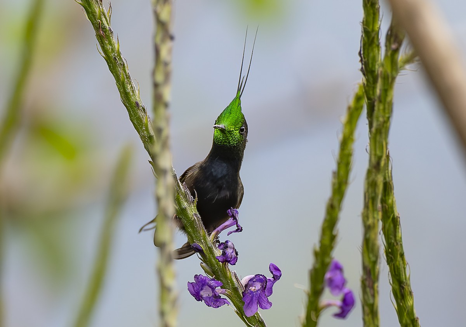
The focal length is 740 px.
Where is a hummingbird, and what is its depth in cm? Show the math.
Position in the image: (219, 167)
Endpoints: (191, 254), (256, 31)
Size in pixels = √((256 - 191)² + (254 - 31)²) = 232 px
Physical size ≈ 7.7 cm
Depth = focal length × physical size / size in pixels = 740 × 7.7 / 232 = 24.6 cm
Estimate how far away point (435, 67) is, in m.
0.12
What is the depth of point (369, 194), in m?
0.16
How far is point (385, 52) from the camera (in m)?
0.17
